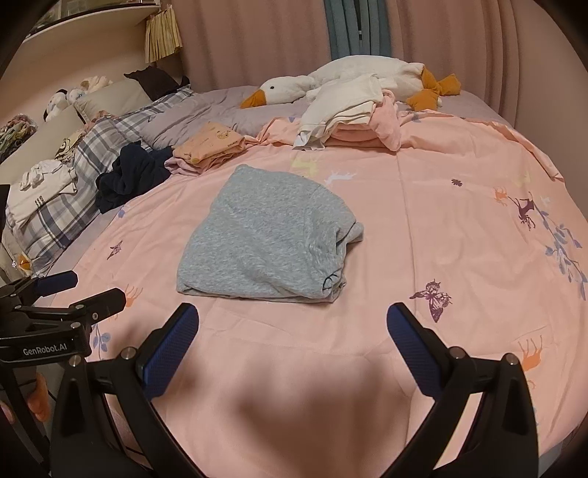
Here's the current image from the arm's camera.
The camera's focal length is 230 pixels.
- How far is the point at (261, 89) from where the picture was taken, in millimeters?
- Estimated at 783 millimeters.
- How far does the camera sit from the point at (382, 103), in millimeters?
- Roughly 440 millimeters from the viewpoint.
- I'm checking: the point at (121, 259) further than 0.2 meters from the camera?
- yes
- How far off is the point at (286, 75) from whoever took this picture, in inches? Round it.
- I'd estimate 45 inches.
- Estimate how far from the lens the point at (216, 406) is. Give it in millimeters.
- It's roughly 176 millimeters from the lens.
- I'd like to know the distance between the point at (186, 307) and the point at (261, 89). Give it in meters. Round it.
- Roughly 0.96 meters in a straight line.
